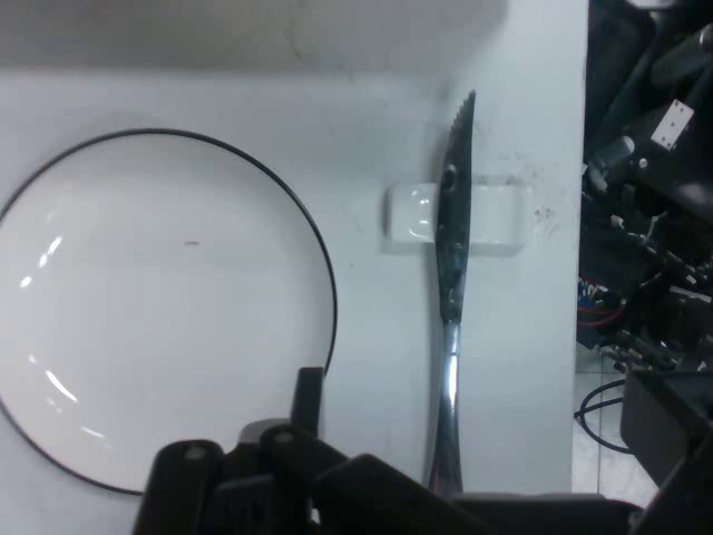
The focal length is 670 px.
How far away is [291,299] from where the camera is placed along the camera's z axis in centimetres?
34.5

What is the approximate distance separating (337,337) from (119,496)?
0.457ft

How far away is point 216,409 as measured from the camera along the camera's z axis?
0.347m

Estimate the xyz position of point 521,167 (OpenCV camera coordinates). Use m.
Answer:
(0.084, -0.051, 0.344)

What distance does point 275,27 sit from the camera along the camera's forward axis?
34.6cm

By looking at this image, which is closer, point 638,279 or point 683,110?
point 683,110

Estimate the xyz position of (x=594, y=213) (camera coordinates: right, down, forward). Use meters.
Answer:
(0.236, -0.053, 0.675)

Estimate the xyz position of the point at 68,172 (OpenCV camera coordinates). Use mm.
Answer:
(-141, -46, 333)

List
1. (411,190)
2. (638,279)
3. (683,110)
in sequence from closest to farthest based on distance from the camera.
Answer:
(411,190)
(683,110)
(638,279)

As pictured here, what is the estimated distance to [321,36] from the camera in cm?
34.6

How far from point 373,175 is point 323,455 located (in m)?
0.239

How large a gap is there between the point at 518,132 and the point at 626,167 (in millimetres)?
350

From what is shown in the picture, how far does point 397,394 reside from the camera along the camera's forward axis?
34.8 centimetres

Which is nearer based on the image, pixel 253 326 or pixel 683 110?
pixel 253 326

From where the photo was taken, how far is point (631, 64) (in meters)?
0.719

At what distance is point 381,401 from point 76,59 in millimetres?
235

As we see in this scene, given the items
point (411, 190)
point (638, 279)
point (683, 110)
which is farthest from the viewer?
point (638, 279)

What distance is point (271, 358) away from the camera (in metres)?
0.346

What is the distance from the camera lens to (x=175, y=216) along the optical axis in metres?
0.345

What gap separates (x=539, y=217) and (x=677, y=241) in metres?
0.396

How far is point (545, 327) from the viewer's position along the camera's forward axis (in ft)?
1.133

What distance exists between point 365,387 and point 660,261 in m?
0.455

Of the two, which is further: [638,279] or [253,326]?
[638,279]
